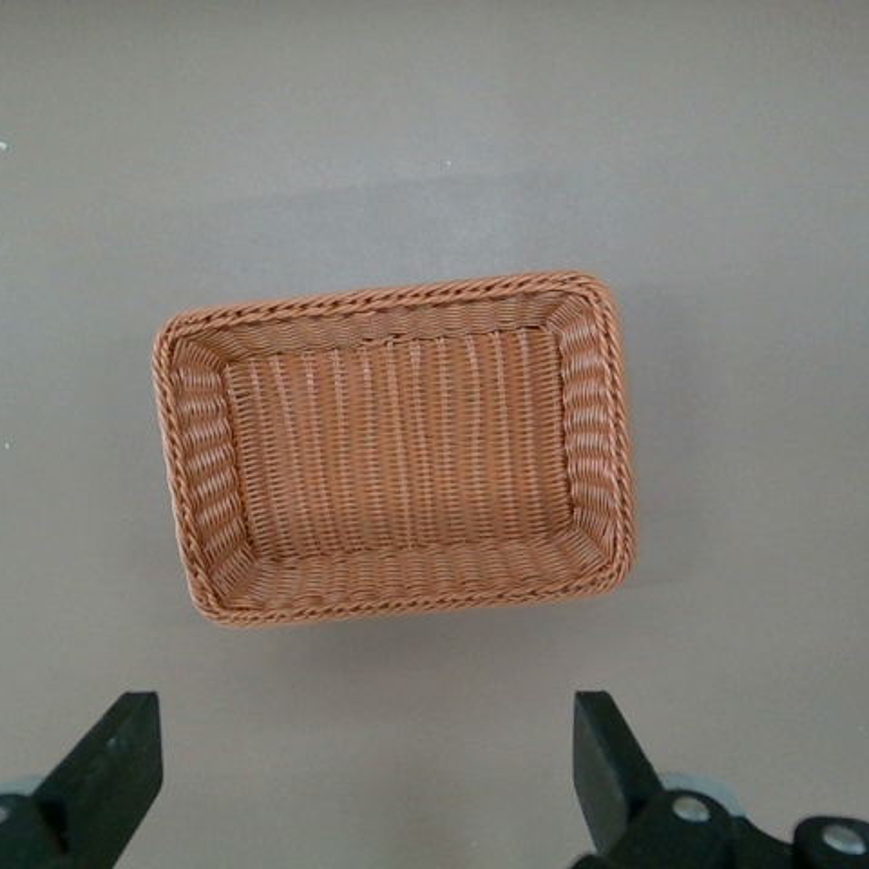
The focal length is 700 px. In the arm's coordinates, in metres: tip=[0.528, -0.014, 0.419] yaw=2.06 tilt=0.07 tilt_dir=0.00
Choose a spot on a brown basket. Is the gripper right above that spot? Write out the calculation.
Brown basket: at (404, 448)
Going straight down, the gripper lands at: (417, 441)
Gap right in the image ≈ -0.011 m
Gap up in the image ≈ -0.006 m
Image right, in the arm's axes = (cos(yaw), sin(yaw)) = (cos(2.06), sin(2.06)) = (-0.470, 0.883)
Image up, in the arm's axes = (-sin(yaw), cos(yaw)) = (-0.883, -0.470)
Move = gap right × image right + gap up × image up = -0.011 × (-0.470, 0.883) + (-0.006) × (-0.883, -0.470) = (0.010, -0.007) m
Goal = tip + move = (0.528, -0.014) + (0.010, -0.007) = (0.538, -0.021) m
Distance to move = √(0.010² + (-0.007)²) = 0.012 m
Lined up (within 0.02 m)? 0.012 < 0.02, so yes
